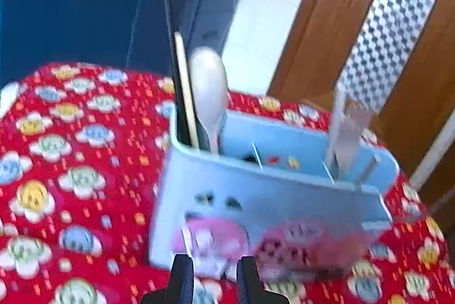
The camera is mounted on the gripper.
**I'm curious how long the white spoon at (208, 78) is.**
7.0 centimetres

**Hey, how wide's the white spoon at (208, 78)?**
2.4 centimetres

**Range to the white spoon at (208, 78)?**
21.9 centimetres

